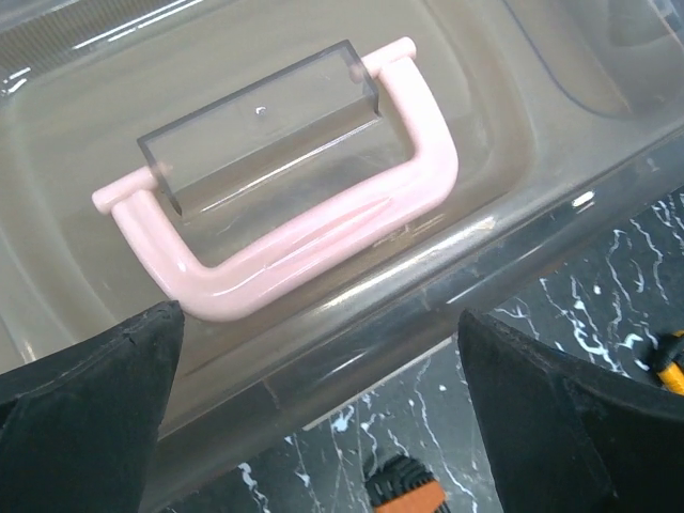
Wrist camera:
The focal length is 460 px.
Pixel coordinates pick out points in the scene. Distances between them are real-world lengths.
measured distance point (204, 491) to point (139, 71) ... 27.9 centimetres.
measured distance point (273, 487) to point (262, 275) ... 23.9 centimetres.
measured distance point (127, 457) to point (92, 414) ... 2.3 centimetres.
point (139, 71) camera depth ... 23.5 centimetres.
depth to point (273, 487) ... 33.1 centimetres.
